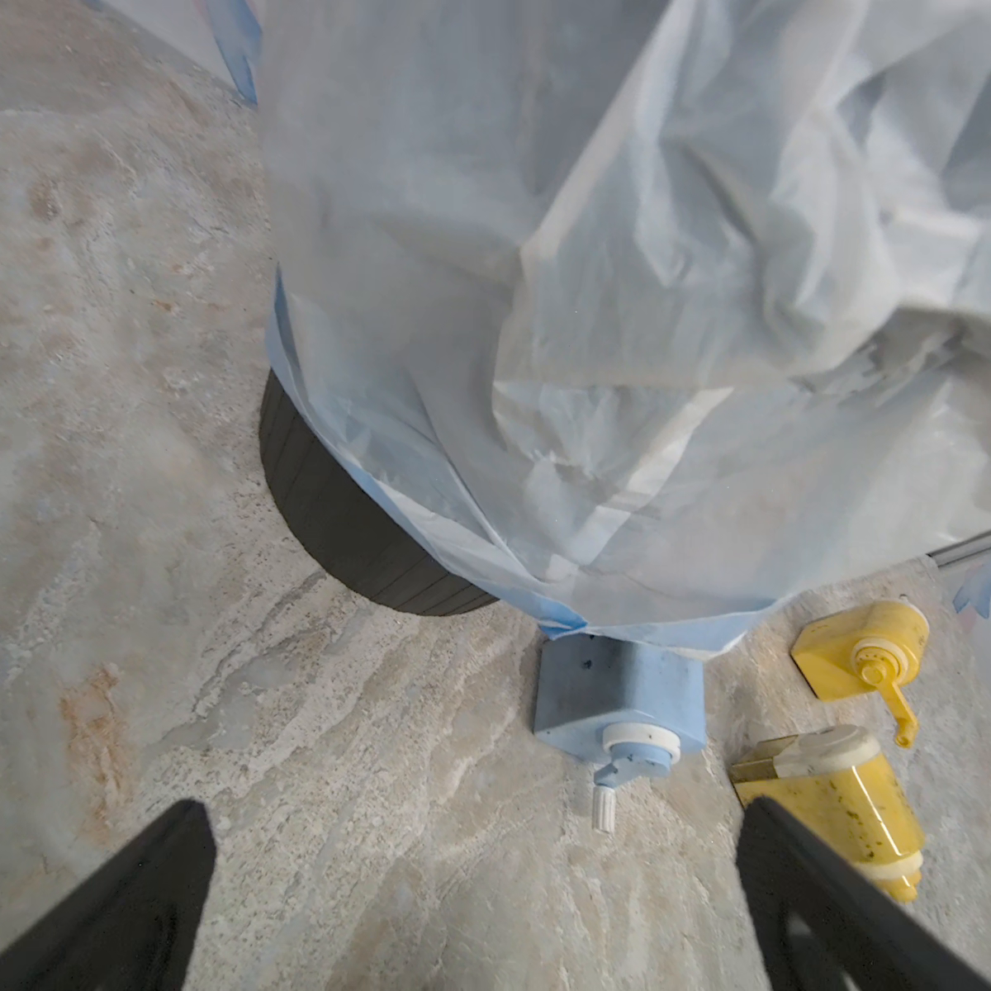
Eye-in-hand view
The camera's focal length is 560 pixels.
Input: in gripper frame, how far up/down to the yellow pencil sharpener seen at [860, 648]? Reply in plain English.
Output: The gripper should go 0.198 metres down.
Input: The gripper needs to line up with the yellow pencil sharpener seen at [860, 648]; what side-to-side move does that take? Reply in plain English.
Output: From here, 0.296 metres to the right.
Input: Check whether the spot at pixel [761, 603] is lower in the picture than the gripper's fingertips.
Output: No.
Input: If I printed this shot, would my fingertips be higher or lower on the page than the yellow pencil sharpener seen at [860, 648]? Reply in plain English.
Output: In the shot, the fingertips appear lower than the yellow pencil sharpener seen at [860, 648].
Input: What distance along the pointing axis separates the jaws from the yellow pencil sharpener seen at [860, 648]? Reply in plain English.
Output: About 0.272 metres, forward only.
